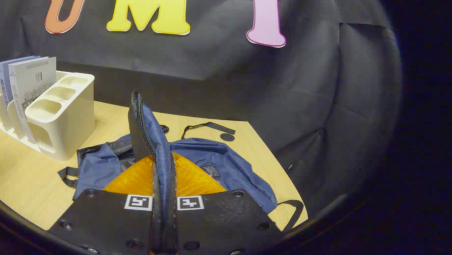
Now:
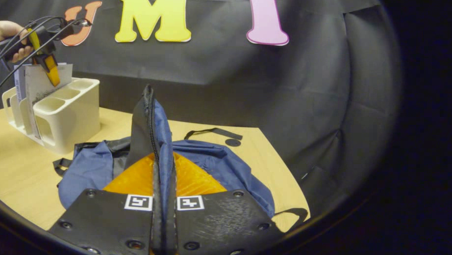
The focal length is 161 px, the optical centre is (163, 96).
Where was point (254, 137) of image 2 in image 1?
[246, 131]
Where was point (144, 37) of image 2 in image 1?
[139, 27]
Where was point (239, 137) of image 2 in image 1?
[233, 132]
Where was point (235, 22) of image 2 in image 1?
[235, 20]
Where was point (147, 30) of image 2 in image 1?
[143, 20]
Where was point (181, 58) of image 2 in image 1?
[178, 52]
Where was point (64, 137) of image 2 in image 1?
[63, 142]
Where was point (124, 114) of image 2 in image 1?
[118, 108]
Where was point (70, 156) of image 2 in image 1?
[74, 163]
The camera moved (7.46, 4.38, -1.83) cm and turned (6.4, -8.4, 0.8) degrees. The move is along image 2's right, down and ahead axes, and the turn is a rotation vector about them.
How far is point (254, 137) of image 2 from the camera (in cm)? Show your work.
Same point in image 1: (246, 131)
Lens distortion: too large to triangulate
Depth by eye ≈ 51.0 cm
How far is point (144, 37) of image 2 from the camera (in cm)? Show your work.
Same point in image 1: (139, 27)
Lens distortion: too large to triangulate
Depth by eye ≈ 67.2 cm
